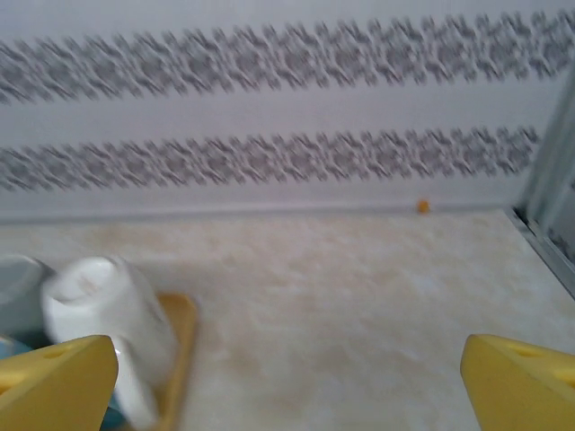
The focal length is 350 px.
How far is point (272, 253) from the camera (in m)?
0.44
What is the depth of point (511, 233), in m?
0.45
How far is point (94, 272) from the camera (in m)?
0.27
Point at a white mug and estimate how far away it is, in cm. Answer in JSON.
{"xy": [104, 310], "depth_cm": 24.6}
